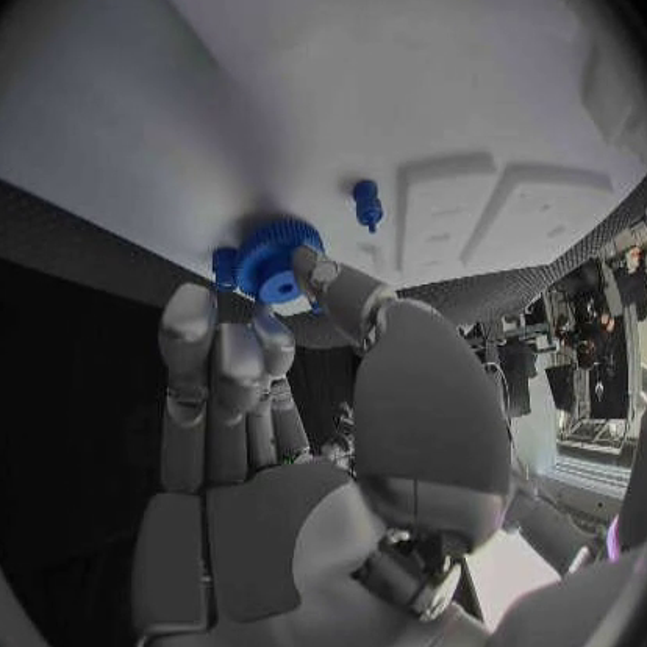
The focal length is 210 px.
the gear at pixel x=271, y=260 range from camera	123 millimeters
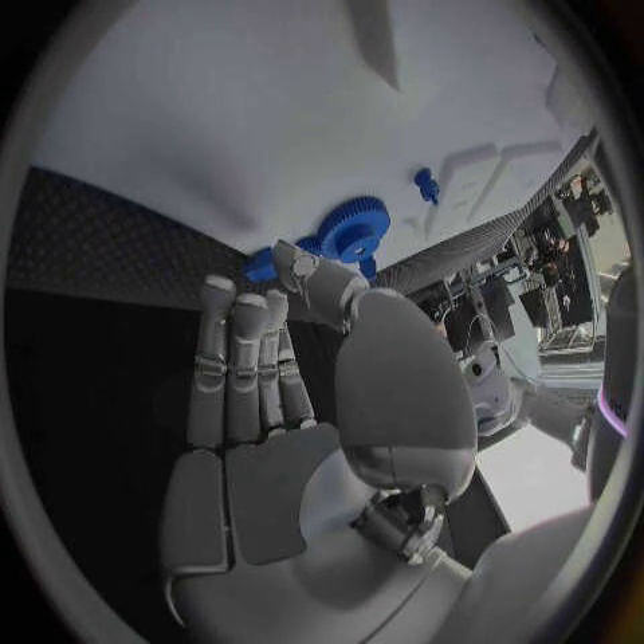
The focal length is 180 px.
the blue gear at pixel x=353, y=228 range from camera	126 millimeters
